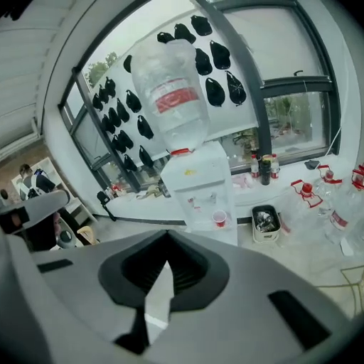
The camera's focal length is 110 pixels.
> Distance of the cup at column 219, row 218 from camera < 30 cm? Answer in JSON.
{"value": false}
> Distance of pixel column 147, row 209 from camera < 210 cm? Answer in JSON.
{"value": true}
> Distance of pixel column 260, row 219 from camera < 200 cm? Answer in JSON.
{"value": true}
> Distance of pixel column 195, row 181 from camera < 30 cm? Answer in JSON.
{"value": false}
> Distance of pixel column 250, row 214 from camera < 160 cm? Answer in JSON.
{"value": true}
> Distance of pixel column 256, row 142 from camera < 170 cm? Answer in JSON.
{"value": true}
